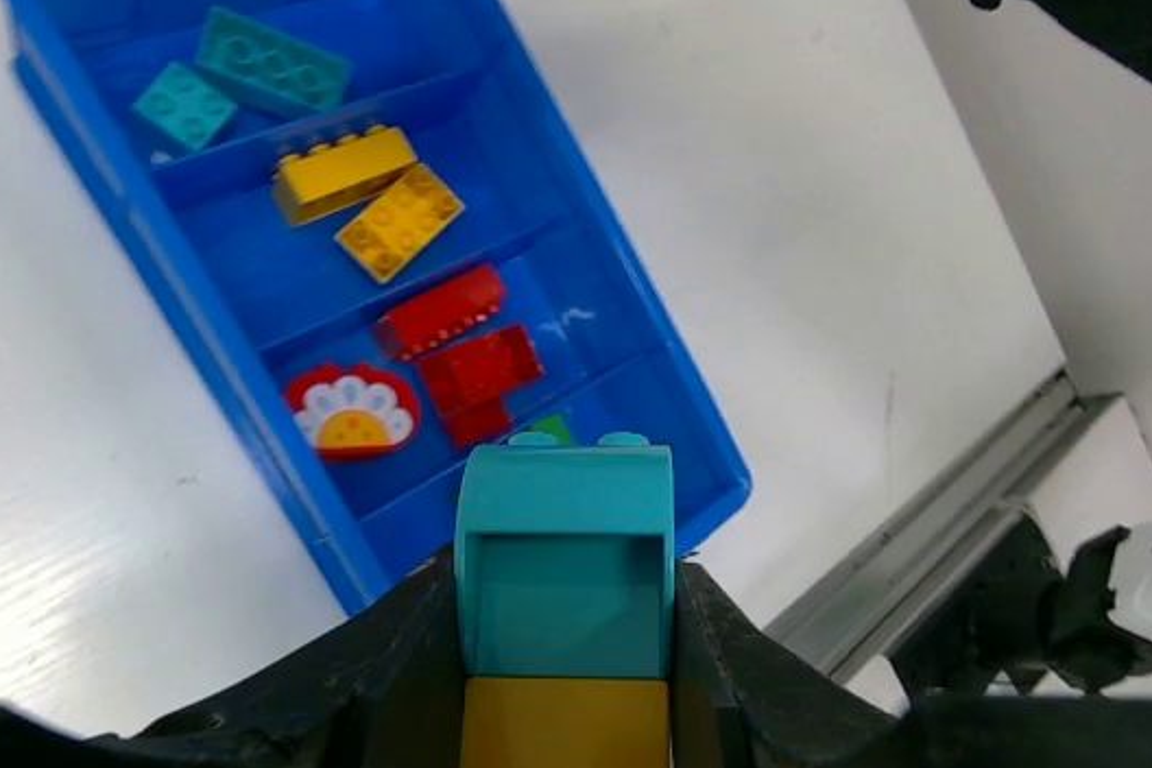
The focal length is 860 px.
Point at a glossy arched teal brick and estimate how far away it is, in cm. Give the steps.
Pixel: (564, 535)
Edge pixels: (562, 674), (566, 447)
Span in the image = sqrt((566 - 562)**2 + (674 - 447)**2) = 227 px
Physical span ~ 3.4 cm
Depth = focal length * physical span / span in the image = 860 * 3.4 / 227 = 12.9 cm
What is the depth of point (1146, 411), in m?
0.770
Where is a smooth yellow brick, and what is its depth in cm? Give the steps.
Pixel: (326, 180)
Edge pixels: (275, 197), (411, 150)
Span in the image = sqrt((411 - 275)**2 + (197 - 150)**2) = 144 px
Physical span ~ 6.9 cm
Depth = focal length * physical span / span in the image = 860 * 6.9 / 144 = 41.2 cm
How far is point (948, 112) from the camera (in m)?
0.715
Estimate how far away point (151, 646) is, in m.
0.369
